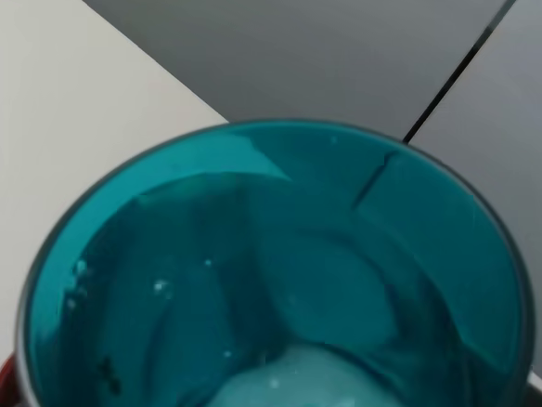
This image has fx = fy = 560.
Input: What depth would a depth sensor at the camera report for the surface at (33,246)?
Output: The surface at (33,246) lies at roughly 328 millimeters from the camera.
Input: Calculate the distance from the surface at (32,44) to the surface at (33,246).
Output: As the crow flies, the surface at (32,44) to the surface at (33,246) is 163 millimeters.
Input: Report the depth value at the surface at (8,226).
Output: The surface at (8,226) appears at a camera distance of 329 millimeters.
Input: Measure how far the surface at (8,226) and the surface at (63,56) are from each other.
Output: Taking depth into account, the surface at (8,226) and the surface at (63,56) are 144 millimeters apart.
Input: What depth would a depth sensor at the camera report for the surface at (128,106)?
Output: The range from the camera to the surface at (128,106) is 404 millimeters.
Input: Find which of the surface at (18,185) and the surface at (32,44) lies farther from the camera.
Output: As for the surface at (18,185) and the surface at (32,44), the farther away is the surface at (32,44).
